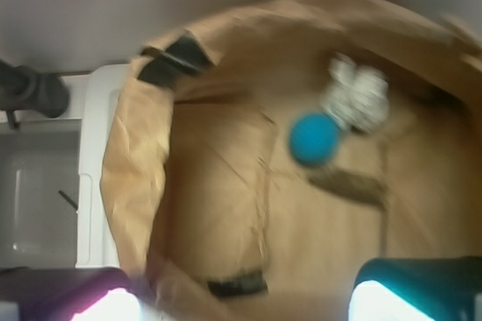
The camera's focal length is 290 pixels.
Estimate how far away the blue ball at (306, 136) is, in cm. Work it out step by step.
Real size ~ 3.7 cm
Edge pixels: (291, 129), (334, 149)
Size in the image = sqrt((334 - 291)**2 + (149 - 129)**2) = 47 px
Distance = focal length * real size / size in the image = 290 * 3.7 / 47 = 22.8 cm
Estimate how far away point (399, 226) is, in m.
0.237
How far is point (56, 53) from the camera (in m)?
0.259
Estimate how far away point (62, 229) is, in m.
0.331
